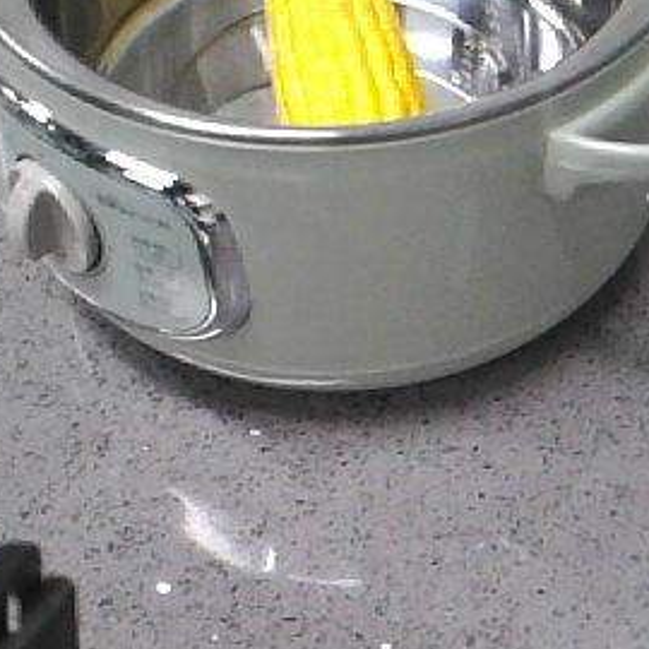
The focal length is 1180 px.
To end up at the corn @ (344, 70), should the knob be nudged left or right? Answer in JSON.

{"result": "right"}

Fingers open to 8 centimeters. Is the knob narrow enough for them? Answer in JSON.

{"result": true}

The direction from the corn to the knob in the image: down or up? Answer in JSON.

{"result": "down"}

